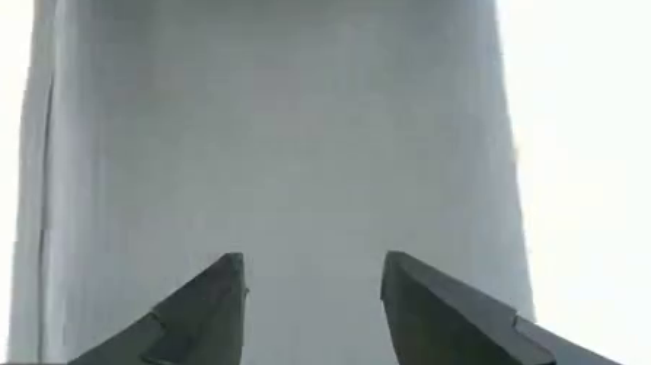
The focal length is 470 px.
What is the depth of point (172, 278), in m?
0.179
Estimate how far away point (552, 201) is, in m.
0.168
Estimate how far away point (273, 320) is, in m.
0.174
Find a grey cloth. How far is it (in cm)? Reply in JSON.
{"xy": [271, 118], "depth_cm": 18.9}
